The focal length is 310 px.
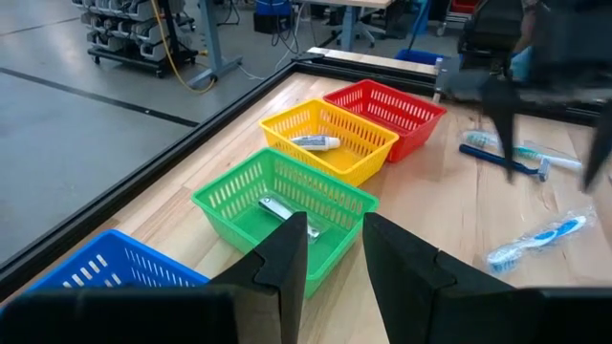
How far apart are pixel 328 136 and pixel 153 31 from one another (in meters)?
2.752

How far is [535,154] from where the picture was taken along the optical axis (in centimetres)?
44.8

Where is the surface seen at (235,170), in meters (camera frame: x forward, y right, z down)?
(0.336, -0.079, -0.005)

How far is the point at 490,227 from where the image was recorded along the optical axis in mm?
349

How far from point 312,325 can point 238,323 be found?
9.84 inches

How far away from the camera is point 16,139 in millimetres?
1955

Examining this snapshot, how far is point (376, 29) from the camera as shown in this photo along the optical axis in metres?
3.377

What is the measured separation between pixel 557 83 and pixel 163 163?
0.431 meters

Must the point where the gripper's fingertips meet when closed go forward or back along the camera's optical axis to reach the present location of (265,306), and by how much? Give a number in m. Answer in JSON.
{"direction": "back", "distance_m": 0.059}

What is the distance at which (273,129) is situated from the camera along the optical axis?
42.9 cm

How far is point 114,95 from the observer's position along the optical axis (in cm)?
249.1

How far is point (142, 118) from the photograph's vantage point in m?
2.212

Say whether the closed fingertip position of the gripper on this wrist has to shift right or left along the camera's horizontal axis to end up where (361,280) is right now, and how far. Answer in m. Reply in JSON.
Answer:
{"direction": "right", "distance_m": 0.041}

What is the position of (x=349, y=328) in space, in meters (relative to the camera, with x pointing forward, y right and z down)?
(0.261, 0.035, 0.130)

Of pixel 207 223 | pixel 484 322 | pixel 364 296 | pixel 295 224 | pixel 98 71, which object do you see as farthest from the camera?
pixel 98 71

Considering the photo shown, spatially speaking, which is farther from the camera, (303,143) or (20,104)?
(20,104)

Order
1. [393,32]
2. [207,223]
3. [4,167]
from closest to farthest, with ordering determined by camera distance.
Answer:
1. [207,223]
2. [4,167]
3. [393,32]

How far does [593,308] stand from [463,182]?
41.3 centimetres

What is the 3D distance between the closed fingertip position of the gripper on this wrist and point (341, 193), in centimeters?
21.4

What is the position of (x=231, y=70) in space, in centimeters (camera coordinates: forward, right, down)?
(295.6, -73.4, -100.2)

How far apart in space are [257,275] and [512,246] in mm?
353

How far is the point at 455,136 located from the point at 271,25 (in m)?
3.641

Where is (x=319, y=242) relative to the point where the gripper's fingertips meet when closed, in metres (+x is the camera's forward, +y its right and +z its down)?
(0.218, 0.002, 0.052)

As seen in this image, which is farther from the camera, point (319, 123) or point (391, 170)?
point (319, 123)

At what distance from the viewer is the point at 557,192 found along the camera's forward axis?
15.59 inches

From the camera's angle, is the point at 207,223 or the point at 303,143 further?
the point at 303,143

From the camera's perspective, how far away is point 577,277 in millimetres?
301
